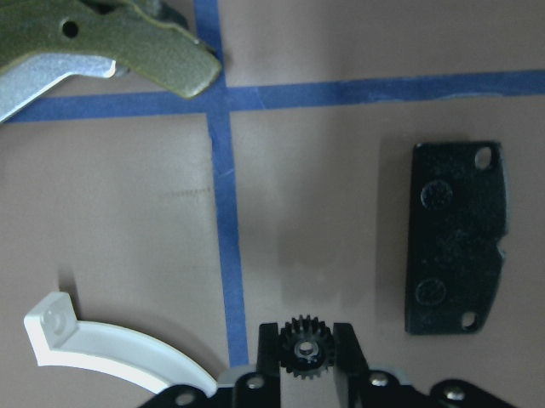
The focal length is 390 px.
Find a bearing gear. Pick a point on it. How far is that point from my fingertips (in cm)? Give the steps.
Where the fingertips would meet: pixel (305, 346), depth ≈ 16.0 cm
Bearing gear: pixel (307, 344), depth ≈ 15.6 cm
Forward = object depth − fingertip depth = 15.6 − 16.0 = -0.4 cm
Right of the fingertips ≈ 0.1 cm
Down from the fingertips ≈ -0.2 cm
Straight-line distance = √(forward² + right² + down²) = √((-0.4)² + 0.1² + (-0.2)²) = 0.5 cm
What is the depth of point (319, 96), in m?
0.168
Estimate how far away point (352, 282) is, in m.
0.190
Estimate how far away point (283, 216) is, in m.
0.183
